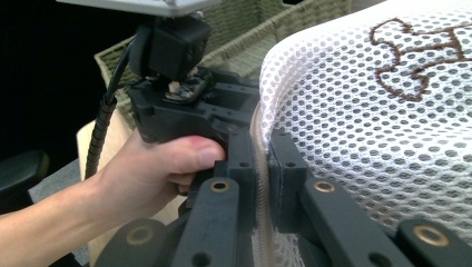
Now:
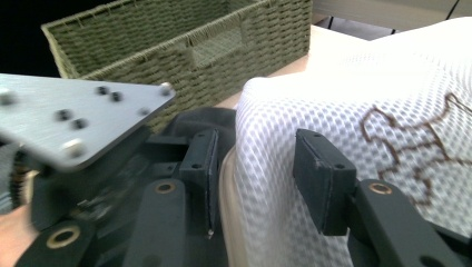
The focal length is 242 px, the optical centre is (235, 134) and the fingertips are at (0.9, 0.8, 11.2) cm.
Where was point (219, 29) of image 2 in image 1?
[254, 39]
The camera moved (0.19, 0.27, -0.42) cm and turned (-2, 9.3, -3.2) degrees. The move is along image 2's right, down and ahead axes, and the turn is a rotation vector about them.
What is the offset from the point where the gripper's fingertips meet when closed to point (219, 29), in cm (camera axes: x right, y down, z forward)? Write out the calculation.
Match in image 1: (254, 39)
Lens distortion: small
Corrected for the turn = (254, 39) rotated by (2, -9.3, 3.2) degrees = (220, 29)
Shift in x = 220 - 219 = 1 px, too small to triangulate
Depth ≈ 31.8 cm
Right of the camera = (x - centre x) × depth / focal length = (219 - 235) × 31.8 / 242 = -2.1 cm
Down from the camera = (y - centre y) × depth / focal length = (29 - 134) × 31.8 / 242 = -13.8 cm
From the fingertips = (right, down, depth) - fingertips = (-2.1, -13.8, 31.8) - (0.9, 0.8, 11.2) = (-3.0, -14.6, 20.6) cm
Between the fingers? no
